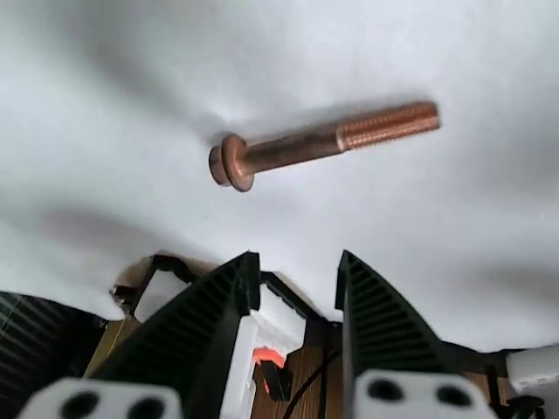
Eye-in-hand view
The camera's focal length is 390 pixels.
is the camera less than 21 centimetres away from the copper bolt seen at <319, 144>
yes

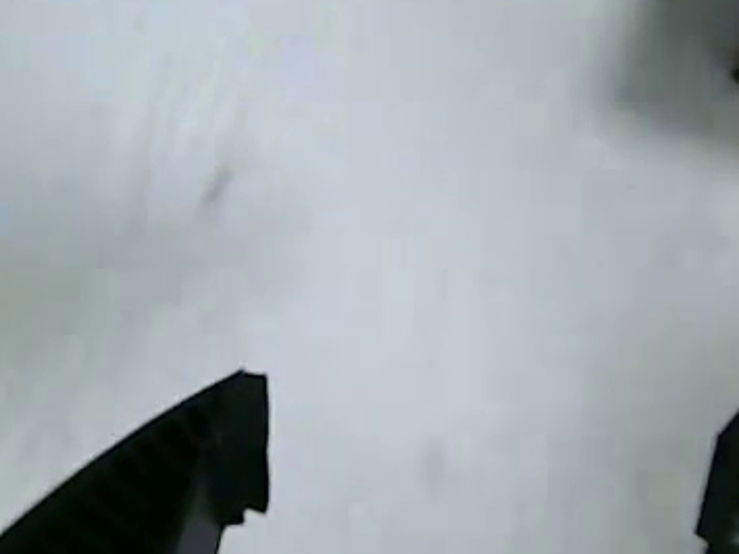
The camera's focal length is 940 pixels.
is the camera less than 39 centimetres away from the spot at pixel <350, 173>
yes

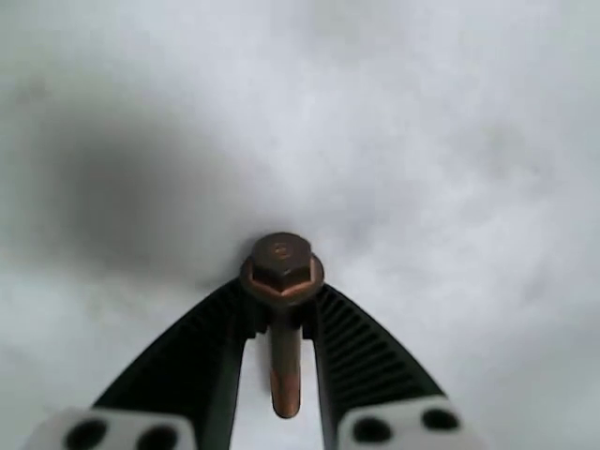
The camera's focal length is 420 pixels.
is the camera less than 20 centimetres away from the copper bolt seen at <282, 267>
yes

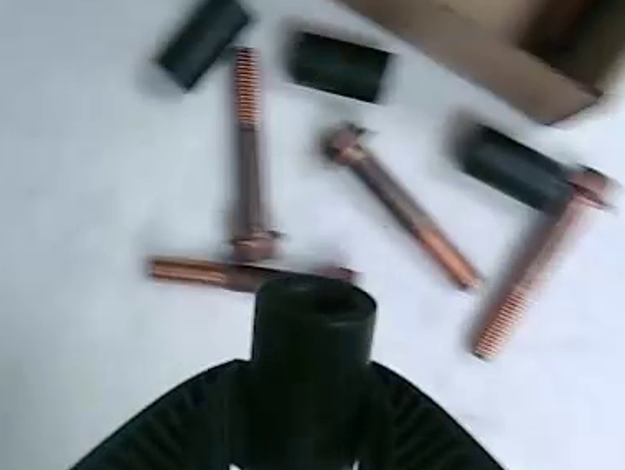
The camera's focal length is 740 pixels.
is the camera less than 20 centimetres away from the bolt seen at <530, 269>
no

